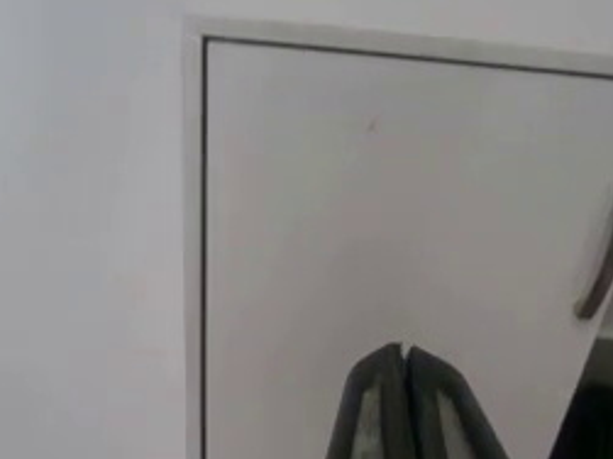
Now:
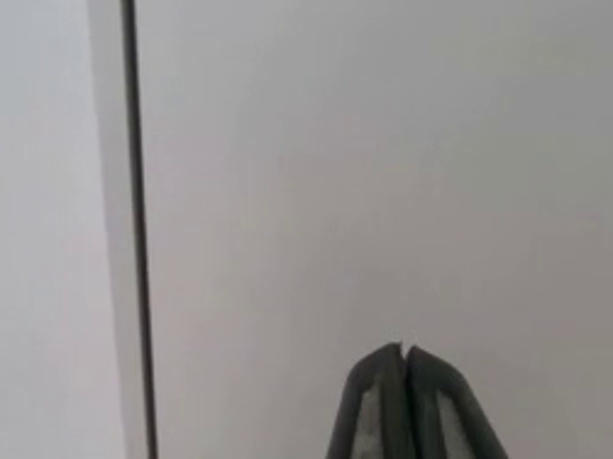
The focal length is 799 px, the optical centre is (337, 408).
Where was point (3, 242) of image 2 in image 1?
[93, 377]
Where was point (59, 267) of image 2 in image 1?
[130, 391]
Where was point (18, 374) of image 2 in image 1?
[95, 457]
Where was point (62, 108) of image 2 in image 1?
[139, 301]
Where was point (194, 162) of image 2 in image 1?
[244, 435]
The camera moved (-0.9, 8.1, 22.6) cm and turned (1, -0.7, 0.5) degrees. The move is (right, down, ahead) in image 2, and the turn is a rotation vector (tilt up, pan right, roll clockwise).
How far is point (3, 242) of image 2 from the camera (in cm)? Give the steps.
Same point in image 1: (93, 377)
Lens distortion: small
With the camera's turn undone = (93, 377) rotated by (-1, 0.7, -0.5) degrees = (104, 393)
Shift in y = 393 − 242 = 151 px
Pixels from centre = 393 − 408 = -15 px
Depth = (focal length × move down − pixels from centre × move ahead) / shift = (799 × 8.1 − (-15) × 22.6) / 151 = (6471.9 − (-339)) / 151 = 6810.9 / 151 = 45.1 cm
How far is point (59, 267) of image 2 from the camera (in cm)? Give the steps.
Same point in image 1: (130, 391)
Lens distortion: small
With the camera's turn undone = (130, 391) rotated by (-1, 0.7, -0.5) degrees = (140, 407)
Shift in y = 407 − 267 = 140 px
Pixels from centre = 407 − 408 = -1 px
Depth = (focal length × move down − pixels from centre × move ahead) / shift = (799 × 8.1 − (-1) × 22.6) / 140 = (6471.9 − (-22.6)) / 140 = 6494.5 / 140 = 46.4 cm
